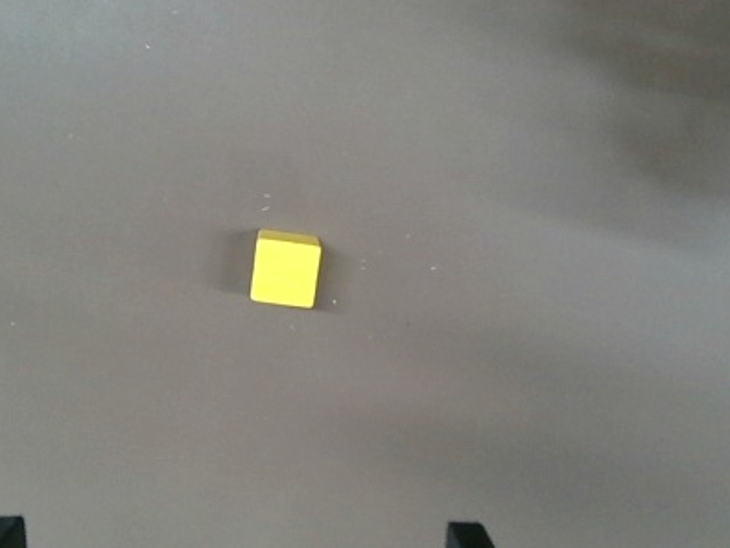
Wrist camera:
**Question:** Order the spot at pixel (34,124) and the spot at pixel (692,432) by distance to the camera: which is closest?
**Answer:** The spot at pixel (34,124) is nearer.

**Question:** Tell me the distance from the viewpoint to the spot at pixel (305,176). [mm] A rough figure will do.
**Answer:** Its depth is about 580 mm.

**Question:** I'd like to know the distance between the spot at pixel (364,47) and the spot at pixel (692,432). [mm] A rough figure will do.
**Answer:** They're about 437 mm apart.

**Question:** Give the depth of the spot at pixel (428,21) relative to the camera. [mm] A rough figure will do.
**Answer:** It's roughly 562 mm from the lens.

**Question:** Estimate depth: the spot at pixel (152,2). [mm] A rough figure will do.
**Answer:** Looks like 541 mm.

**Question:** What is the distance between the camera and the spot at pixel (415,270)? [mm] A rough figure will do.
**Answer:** 604 mm or so.

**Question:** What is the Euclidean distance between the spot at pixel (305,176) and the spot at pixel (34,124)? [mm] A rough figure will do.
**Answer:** That's roughly 224 mm.

